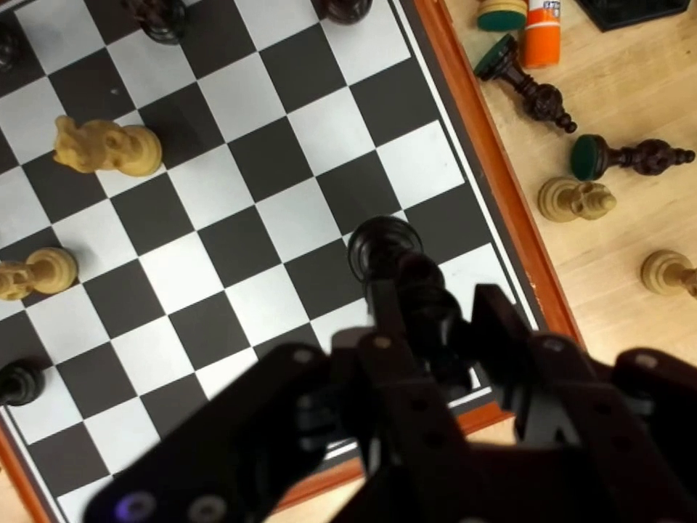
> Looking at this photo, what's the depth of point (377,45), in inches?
12.0 in
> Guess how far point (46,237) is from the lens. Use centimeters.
32.2 cm
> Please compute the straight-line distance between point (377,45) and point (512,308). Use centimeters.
20.9 cm
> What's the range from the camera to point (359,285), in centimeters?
32.4 cm
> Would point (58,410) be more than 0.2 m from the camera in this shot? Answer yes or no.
yes
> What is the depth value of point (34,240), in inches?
12.7 in
